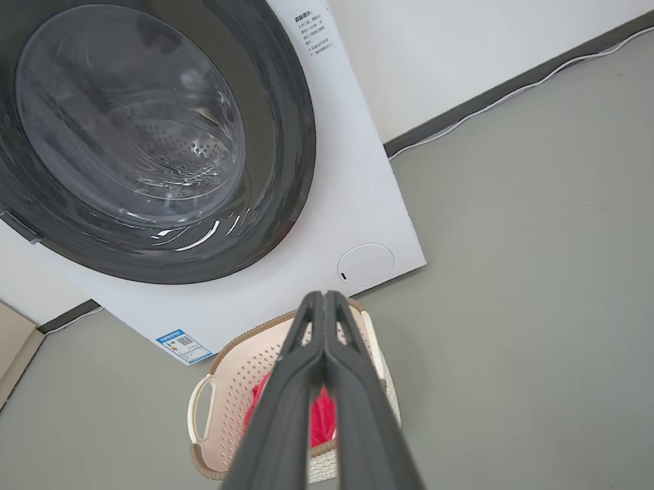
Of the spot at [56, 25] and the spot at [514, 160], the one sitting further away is the spot at [514, 160].
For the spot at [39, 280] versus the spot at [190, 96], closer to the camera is the spot at [190, 96].
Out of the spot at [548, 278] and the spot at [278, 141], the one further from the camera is the spot at [548, 278].
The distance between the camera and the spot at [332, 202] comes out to 62.7 cm.
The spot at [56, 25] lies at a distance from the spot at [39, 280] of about 149.8 cm.
